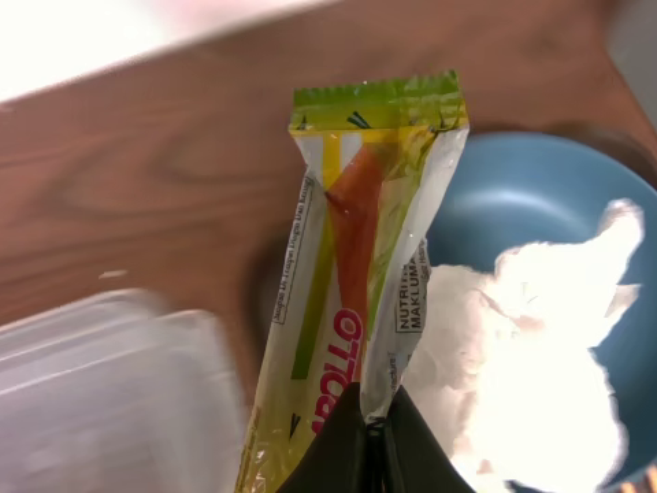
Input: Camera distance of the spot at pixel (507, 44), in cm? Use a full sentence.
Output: The spot at pixel (507, 44) is at a depth of 33.7 cm.
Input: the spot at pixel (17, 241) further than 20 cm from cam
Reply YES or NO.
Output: YES
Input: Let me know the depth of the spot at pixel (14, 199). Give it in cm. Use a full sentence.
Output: The spot at pixel (14, 199) appears at a camera distance of 35.5 cm.
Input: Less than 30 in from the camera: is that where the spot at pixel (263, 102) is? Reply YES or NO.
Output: YES
